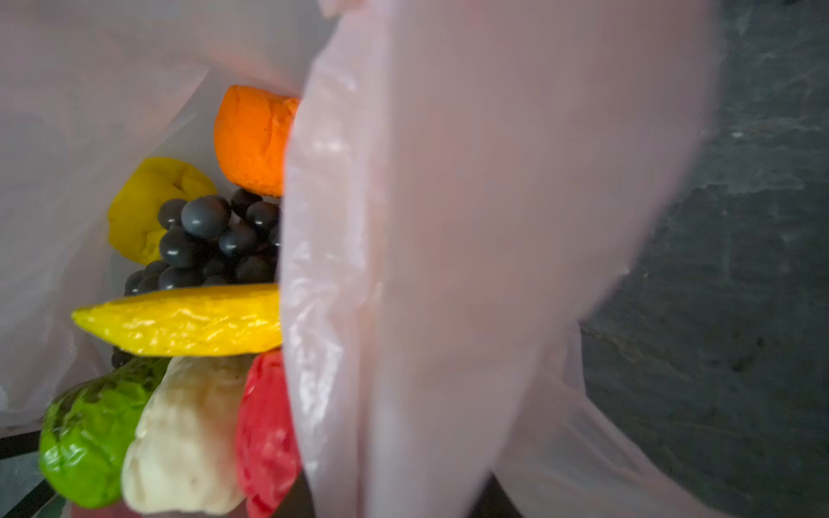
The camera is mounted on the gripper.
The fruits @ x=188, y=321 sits 0.091 m from the gripper's fingertips.
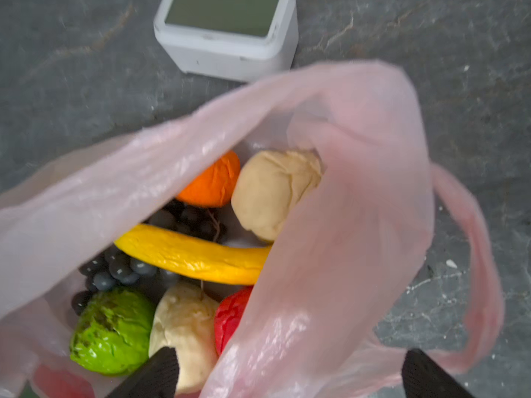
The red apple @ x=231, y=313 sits 0.107 m from the gripper's fingertips.
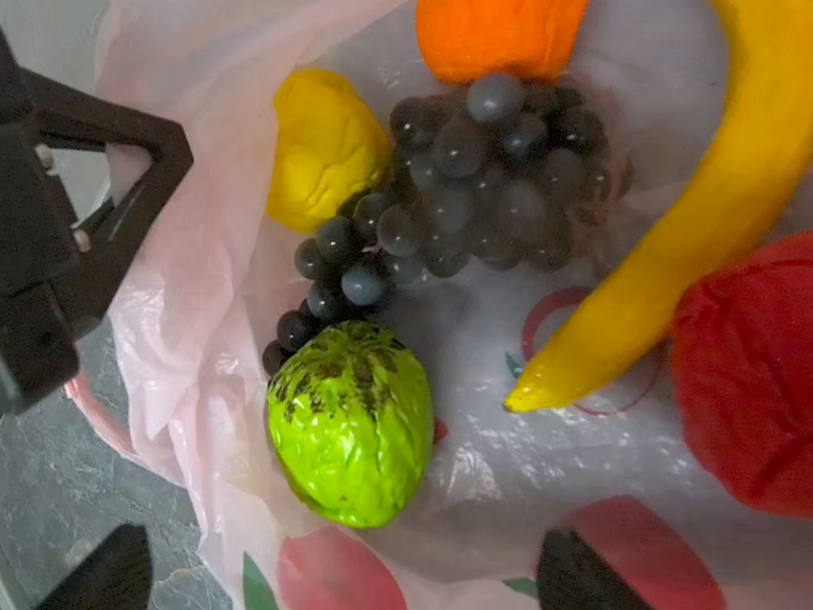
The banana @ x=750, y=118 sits 0.177 m from the gripper's fingertips.
